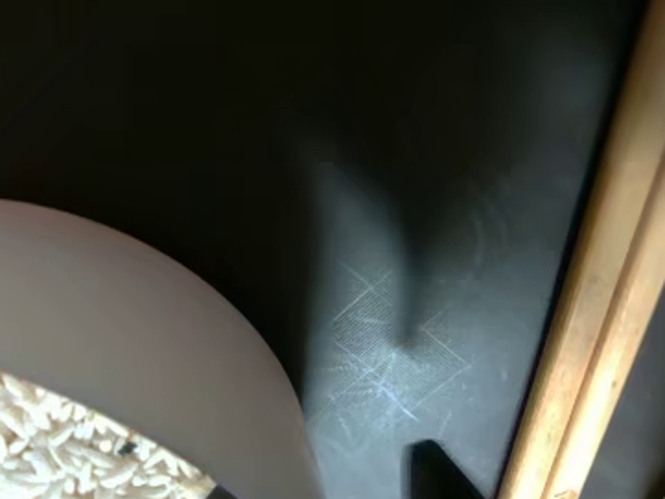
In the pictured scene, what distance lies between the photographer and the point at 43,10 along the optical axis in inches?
3.18

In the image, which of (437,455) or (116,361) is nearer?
(116,361)

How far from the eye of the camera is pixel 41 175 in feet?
0.301

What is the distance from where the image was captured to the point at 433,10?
0.266 ft

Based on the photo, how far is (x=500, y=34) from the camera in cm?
8.3

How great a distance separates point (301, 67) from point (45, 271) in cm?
4.3

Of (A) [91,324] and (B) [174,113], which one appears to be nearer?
(A) [91,324]

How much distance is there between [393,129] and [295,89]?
0.051ft

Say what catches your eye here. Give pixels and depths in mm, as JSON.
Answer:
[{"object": "bowl", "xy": [113, 295], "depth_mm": 72}]

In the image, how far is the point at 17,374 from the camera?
5.7cm

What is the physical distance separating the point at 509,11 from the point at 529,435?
0.078m

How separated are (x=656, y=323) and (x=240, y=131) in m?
0.080

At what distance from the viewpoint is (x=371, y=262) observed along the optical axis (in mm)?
99

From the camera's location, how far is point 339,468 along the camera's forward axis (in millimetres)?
122

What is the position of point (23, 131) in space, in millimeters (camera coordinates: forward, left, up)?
(89, 46, 17)

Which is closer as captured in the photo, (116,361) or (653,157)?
(116,361)

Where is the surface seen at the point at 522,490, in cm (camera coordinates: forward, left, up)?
(12.1, -3.9, -4.9)

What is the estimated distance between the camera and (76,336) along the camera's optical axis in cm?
6.4
